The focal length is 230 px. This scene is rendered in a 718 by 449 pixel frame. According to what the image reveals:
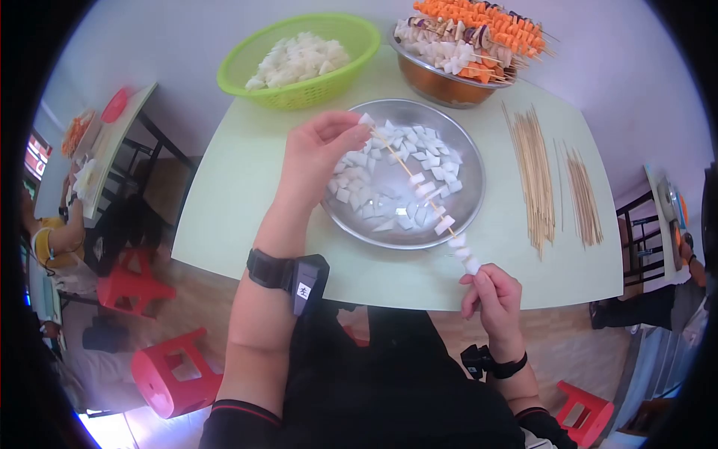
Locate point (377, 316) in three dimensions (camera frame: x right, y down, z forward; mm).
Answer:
(15, 232, 525)

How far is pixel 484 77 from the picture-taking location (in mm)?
269

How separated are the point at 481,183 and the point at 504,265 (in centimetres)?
13.1

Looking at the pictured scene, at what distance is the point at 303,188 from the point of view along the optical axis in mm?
221

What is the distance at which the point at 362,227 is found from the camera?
31.2cm

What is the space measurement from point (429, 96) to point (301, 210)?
322 millimetres

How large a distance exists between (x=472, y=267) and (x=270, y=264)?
219mm

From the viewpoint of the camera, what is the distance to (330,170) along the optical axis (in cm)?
23.6

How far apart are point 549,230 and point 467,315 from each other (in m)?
0.236

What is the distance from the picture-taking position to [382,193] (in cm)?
33.0

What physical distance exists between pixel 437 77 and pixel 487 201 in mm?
230

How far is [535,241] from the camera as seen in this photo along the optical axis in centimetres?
31.7

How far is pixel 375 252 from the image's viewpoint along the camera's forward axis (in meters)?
0.304

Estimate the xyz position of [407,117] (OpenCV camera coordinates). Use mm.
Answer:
(61, -172, 355)

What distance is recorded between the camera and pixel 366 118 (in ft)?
0.804

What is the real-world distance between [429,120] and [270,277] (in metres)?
0.332

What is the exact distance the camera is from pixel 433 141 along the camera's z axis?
356 millimetres

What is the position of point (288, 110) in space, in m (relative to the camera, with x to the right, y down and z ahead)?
(-0.142, -0.189, 0.346)
